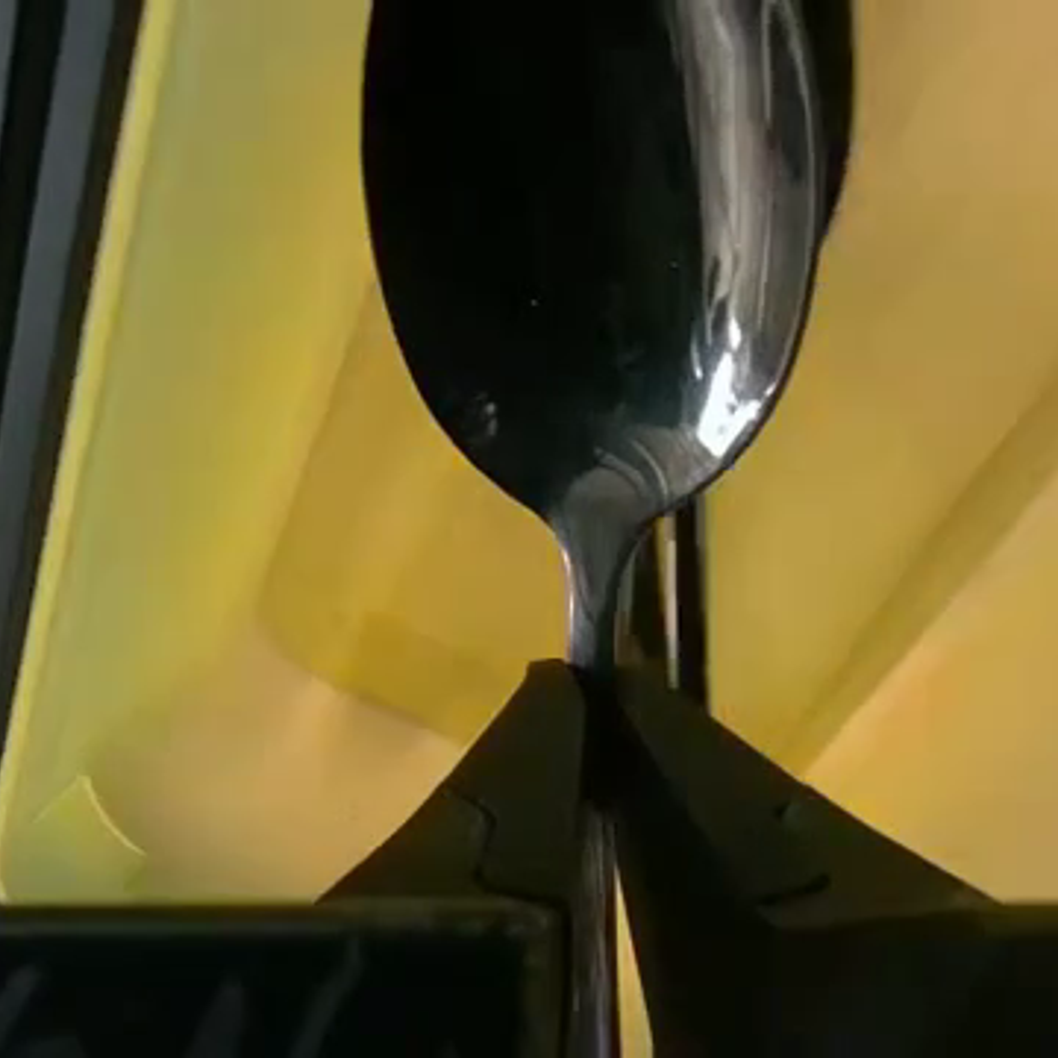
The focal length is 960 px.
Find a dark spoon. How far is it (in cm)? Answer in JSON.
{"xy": [595, 145], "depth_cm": 8.7}
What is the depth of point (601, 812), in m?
0.09
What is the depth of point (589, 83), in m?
0.09
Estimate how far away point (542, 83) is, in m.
0.09
